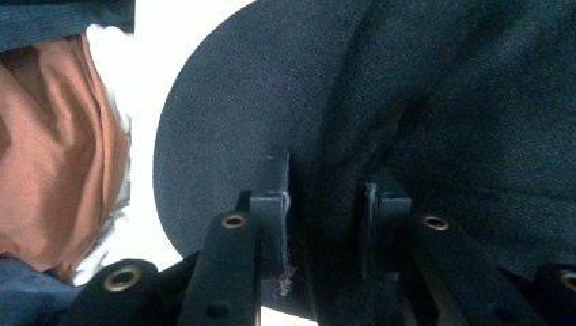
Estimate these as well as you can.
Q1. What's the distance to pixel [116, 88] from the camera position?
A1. Looks like 350 millimetres.

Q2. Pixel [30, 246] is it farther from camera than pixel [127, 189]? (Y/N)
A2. N

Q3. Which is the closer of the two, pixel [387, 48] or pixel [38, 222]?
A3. Going with pixel [387, 48].

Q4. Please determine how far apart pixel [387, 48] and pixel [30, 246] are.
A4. Best guess: 400 millimetres.

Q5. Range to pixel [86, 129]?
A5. It's roughly 338 millimetres from the lens.

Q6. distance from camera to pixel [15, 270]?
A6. Close to 336 millimetres.

